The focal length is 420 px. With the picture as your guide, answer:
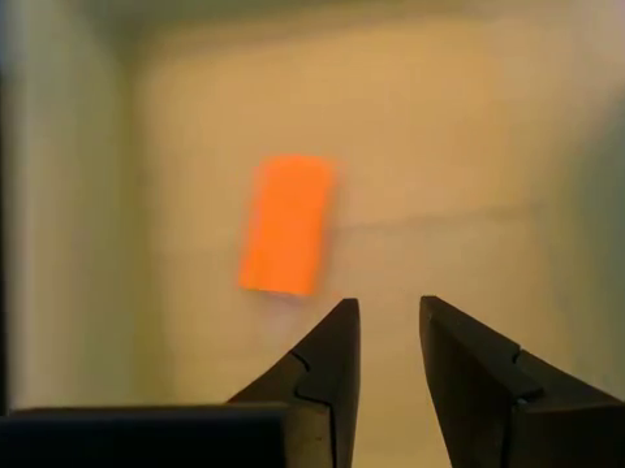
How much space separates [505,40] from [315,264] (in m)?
0.14

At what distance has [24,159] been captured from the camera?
13.6 cm

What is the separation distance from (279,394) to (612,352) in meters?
0.16

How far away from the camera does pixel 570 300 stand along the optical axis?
0.16 m

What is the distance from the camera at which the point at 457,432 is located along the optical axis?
7.7 cm

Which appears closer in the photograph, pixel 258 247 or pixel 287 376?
pixel 287 376

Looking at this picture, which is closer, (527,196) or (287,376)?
(287,376)

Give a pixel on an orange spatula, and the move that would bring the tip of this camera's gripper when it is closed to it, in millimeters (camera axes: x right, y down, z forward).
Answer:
(285, 224), offset (-30, -24, 67)

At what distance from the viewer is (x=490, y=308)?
0.17 m

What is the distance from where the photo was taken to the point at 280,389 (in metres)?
0.06

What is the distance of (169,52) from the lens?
206 millimetres

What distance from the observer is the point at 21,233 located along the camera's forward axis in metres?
0.13

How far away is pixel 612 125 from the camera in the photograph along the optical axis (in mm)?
178

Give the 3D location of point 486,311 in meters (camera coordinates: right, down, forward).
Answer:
(0.071, 0.032, 0.167)

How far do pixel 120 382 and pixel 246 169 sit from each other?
99 mm

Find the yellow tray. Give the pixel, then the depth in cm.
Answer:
(473,156), 18.2 cm

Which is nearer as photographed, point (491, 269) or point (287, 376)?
point (287, 376)

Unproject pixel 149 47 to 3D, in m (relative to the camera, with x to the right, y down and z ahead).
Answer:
(-0.076, -0.087, 0.202)

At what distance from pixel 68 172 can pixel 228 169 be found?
62 millimetres
